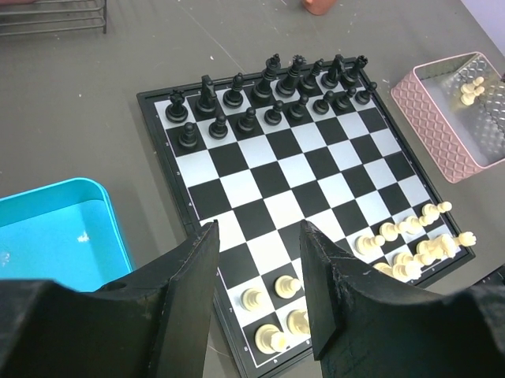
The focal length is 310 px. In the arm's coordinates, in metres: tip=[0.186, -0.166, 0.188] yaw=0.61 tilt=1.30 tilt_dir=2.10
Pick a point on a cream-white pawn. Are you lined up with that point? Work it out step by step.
Cream-white pawn: at (271, 340)
Going straight down, the gripper lands at: (212, 278)
Gap right in the picture ≈ 0.045 m
Gap up in the picture ≈ -0.054 m
Picture right, in the arm's axes = (cos(yaw), sin(yaw)) = (cos(0.61), sin(0.61)) = (0.820, 0.573)
Picture up, in the arm's axes = (-sin(yaw), cos(yaw)) = (-0.573, 0.820)
Move = gap right * picture right + gap up * picture up = 0.045 * (0.820, 0.573) + (-0.054) * (-0.573, 0.820) = (0.068, -0.018) m
New position = tip + move = (0.186, -0.166) + (0.068, -0.018) = (0.254, -0.184) m
Length of the move = sqrt(0.068^2 + (-0.018)^2) = 0.070 m
Lined up (within 0.02 m)? 0.070 >= 0.02, so no
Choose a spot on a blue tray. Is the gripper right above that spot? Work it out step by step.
Blue tray: at (60, 234)
Going straight down, the gripper lands at: (212, 278)
Gap right in the picture ≈ -0.143 m
Gap up in the picture ≈ 0.034 m
Picture right, in the arm's axes = (cos(yaw), sin(yaw)) = (cos(0.61), sin(0.61)) = (0.820, 0.573)
Picture up, in the arm's axes = (-sin(yaw), cos(yaw)) = (-0.573, 0.820)
Move = gap right * picture right + gap up * picture up = -0.143 * (0.820, 0.573) + 0.034 * (-0.573, 0.820) = (-0.137, -0.054) m
New position = tip + move = (0.186, -0.166) + (-0.137, -0.054) = (0.049, -0.220) m
Length of the move = sqrt((-0.137)^2 + (-0.054)^2) = 0.147 m
Lined up (within 0.02 m)? 0.147 >= 0.02, so no
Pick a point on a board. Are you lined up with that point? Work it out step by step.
Board: at (342, 171)
Going straight down, the gripper lands at: (212, 278)
Gap right in the picture ≈ 0.145 m
Gap up in the picture ≈ 0.128 m
Picture right, in the arm's axes = (cos(yaw), sin(yaw)) = (cos(0.61), sin(0.61)) = (0.820, 0.573)
Picture up, in the arm's axes = (-sin(yaw), cos(yaw)) = (-0.573, 0.820)
Move = gap right * picture right + gap up * picture up = 0.145 * (0.820, 0.573) + 0.128 * (-0.573, 0.820) = (0.046, 0.188) m
New position = tip + move = (0.186, -0.166) + (0.046, 0.188) = (0.232, 0.022) m
Length of the move = sqrt(0.046^2 + 0.188^2) = 0.194 m
Lined up (within 0.02 m)? 0.194 >= 0.02, so no
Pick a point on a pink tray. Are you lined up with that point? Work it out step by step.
Pink tray: at (450, 137)
Going straight down, the gripper lands at: (212, 278)
Gap right in the picture ≈ 0.304 m
Gap up in the picture ≈ 0.191 m
Picture right, in the arm's axes = (cos(yaw), sin(yaw)) = (cos(0.61), sin(0.61)) = (0.820, 0.573)
Picture up, in the arm's axes = (-sin(yaw), cos(yaw)) = (-0.573, 0.820)
Move = gap right * picture right + gap up * picture up = 0.304 * (0.820, 0.573) + 0.191 * (-0.573, 0.820) = (0.140, 0.331) m
New position = tip + move = (0.186, -0.166) + (0.140, 0.331) = (0.326, 0.165) m
Length of the move = sqrt(0.140^2 + 0.331^2) = 0.359 m
Lined up (within 0.02 m)? 0.359 >= 0.02, so no
